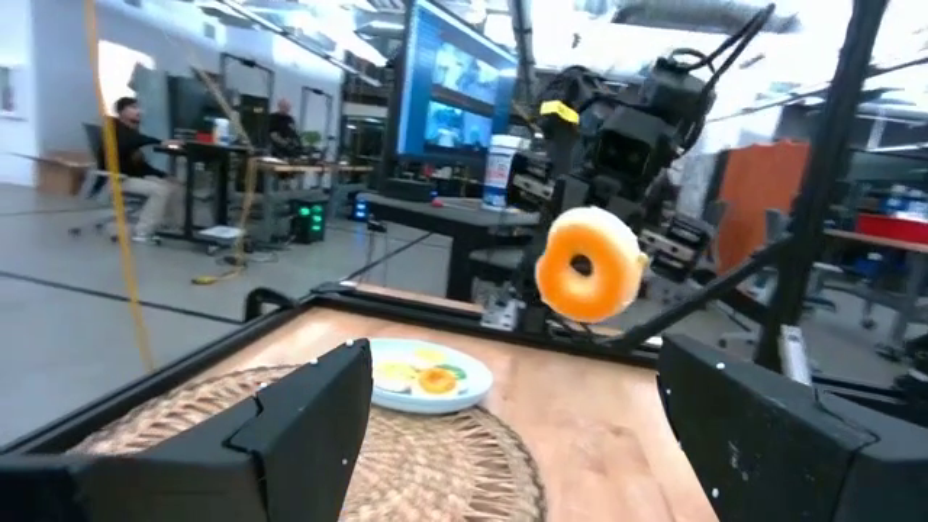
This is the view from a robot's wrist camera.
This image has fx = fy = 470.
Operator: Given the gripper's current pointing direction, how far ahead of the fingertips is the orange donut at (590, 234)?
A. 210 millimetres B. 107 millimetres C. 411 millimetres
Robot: A.
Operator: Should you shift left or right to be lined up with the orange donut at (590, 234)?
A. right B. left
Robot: A.
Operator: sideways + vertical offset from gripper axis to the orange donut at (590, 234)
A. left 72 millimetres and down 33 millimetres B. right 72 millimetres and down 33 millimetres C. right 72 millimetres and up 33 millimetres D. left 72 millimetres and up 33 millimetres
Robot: B.
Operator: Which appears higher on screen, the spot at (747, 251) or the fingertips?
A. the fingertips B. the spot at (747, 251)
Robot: B.
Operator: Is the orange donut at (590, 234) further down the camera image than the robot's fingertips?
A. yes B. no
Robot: B.
